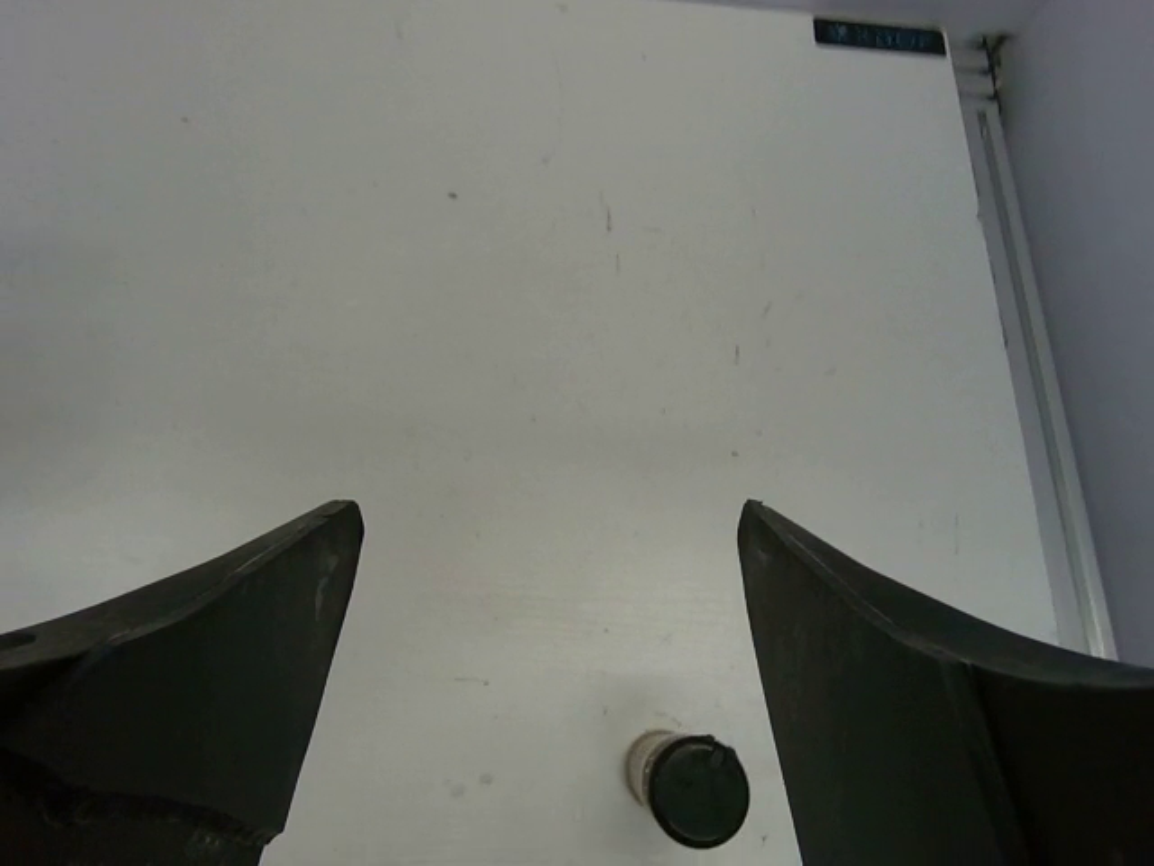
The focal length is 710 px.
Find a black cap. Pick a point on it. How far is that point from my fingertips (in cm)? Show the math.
Where the fingertips would meet: pixel (547, 522), depth ≈ 14.9 cm
Black cap: pixel (698, 785), depth ≈ 27.6 cm
Forward = object depth - fingertip depth = 27.6 - 14.9 = 12.7 cm
Right of the fingertips ≈ 5.4 cm
Down from the fingertips ≈ 11.8 cm
Distance = sqrt(forward^2 + right^2 + down^2) = sqrt(12.7^2 + 5.4^2 + 11.8^2) = 18.2 cm
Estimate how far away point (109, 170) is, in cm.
49.1
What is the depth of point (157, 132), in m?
0.51
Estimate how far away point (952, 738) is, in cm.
6.8
